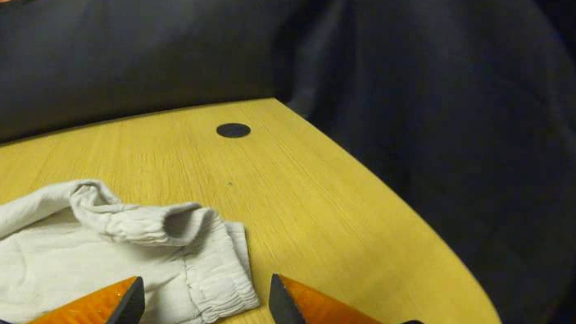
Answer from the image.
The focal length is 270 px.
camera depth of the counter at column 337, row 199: 0.278 m.
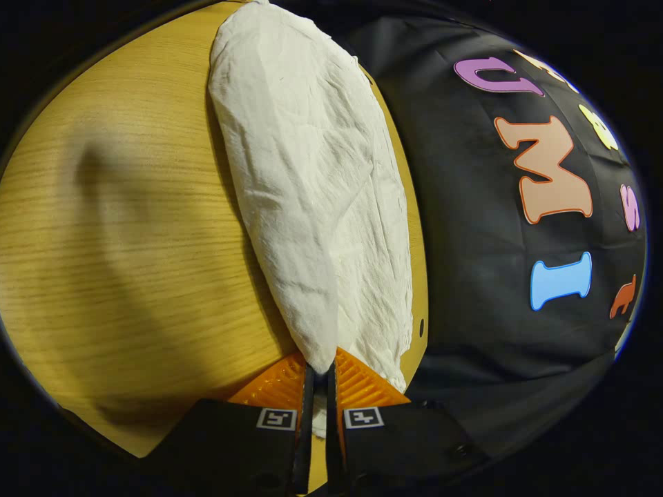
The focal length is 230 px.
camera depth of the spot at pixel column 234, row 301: 0.096 m.
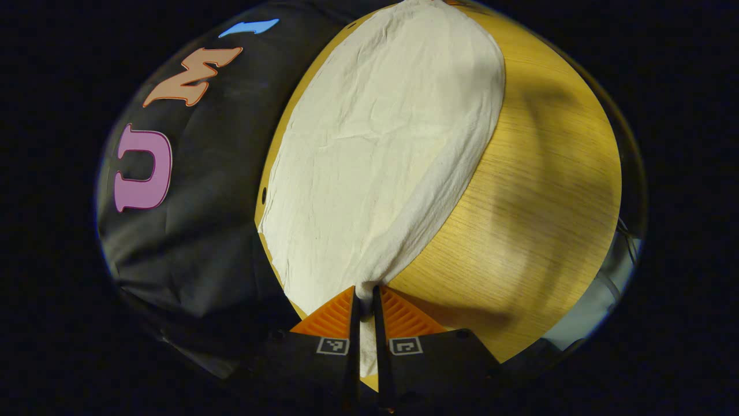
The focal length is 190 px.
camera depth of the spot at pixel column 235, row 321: 0.416 m.
